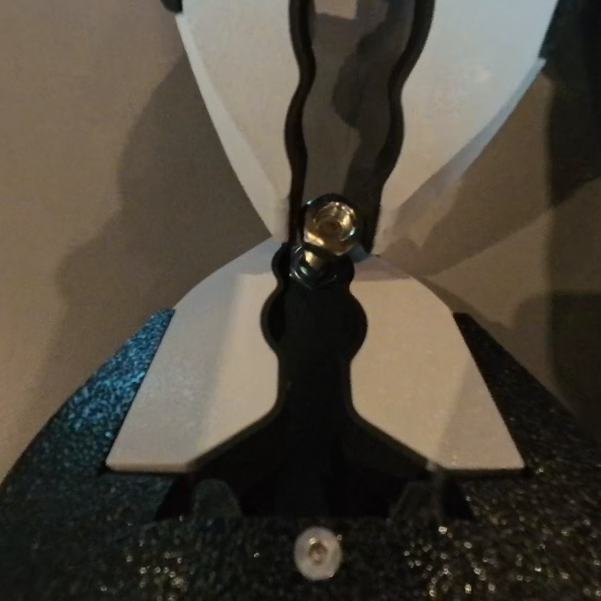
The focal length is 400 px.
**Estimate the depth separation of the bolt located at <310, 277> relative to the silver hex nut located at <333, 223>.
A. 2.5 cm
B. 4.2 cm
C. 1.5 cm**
A

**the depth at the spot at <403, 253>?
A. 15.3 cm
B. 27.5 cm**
A

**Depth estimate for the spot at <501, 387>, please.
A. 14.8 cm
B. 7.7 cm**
B

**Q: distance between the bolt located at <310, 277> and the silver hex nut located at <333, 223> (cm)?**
2.9 cm

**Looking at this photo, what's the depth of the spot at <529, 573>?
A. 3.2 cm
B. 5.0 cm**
B

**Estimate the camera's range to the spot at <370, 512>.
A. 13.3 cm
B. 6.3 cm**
A

